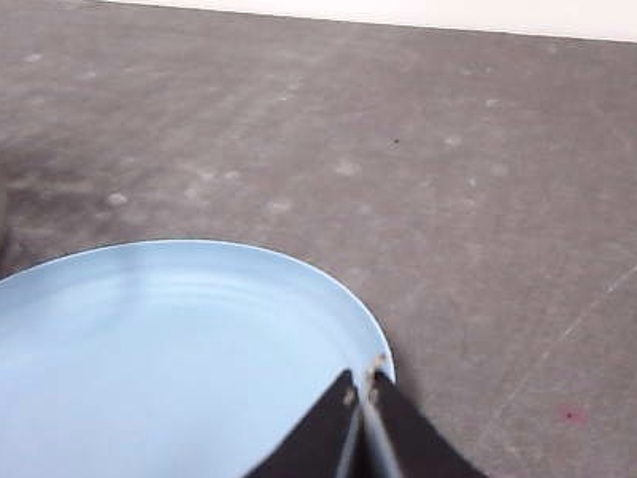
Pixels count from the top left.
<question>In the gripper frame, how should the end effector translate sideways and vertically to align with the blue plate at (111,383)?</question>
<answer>Go 4.2 inches to the left and 3.6 inches down.</answer>
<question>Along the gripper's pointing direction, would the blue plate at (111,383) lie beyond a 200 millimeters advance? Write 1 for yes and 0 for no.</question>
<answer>0</answer>
